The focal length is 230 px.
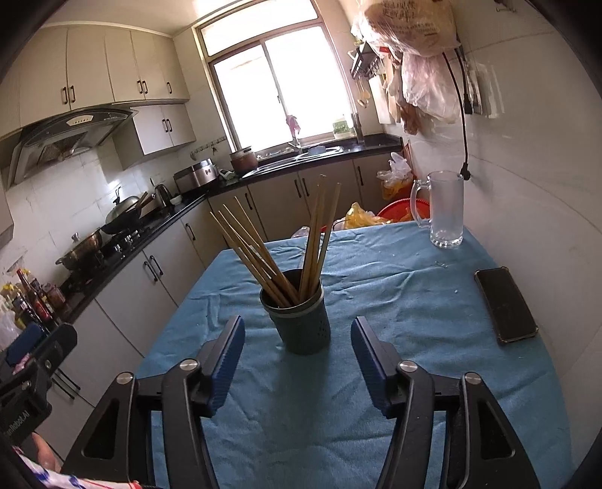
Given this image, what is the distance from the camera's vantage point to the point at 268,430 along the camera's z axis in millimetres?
227

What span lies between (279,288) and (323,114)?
1.940 m

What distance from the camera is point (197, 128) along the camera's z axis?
71.62 inches

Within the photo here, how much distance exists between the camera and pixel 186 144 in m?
1.830

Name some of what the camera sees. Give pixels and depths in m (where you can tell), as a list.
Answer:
- blue cloth (395,301): 0.353 m
- black phone (504,305)
- glass mug (444,214)
- dark green holder (301,320): 0.276 m

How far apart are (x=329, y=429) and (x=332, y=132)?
2.078m

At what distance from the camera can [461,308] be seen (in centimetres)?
29.1

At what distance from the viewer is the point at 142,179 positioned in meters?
1.567

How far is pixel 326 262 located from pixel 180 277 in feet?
3.626

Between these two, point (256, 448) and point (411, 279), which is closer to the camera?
point (256, 448)

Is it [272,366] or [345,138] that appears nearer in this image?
[272,366]

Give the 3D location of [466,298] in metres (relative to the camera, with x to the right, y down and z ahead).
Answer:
(0.279, 0.063, 0.301)

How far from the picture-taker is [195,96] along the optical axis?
64.11 inches

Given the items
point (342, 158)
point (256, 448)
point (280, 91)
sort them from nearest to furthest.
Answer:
point (256, 448) → point (342, 158) → point (280, 91)

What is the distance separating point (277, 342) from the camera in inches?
13.86

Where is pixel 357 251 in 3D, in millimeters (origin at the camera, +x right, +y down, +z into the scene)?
(137, -21, 511)

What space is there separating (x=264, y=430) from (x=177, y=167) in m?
2.433

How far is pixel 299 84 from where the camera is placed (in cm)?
159.8
